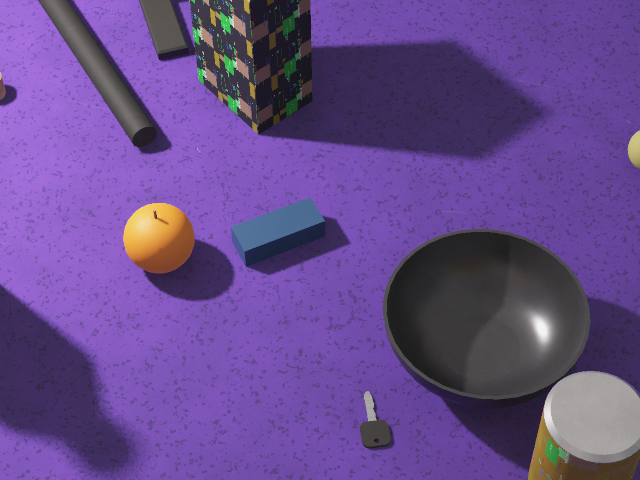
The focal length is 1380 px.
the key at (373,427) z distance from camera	108 centimeters
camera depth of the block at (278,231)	117 centimeters
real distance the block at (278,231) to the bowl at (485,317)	19 centimeters
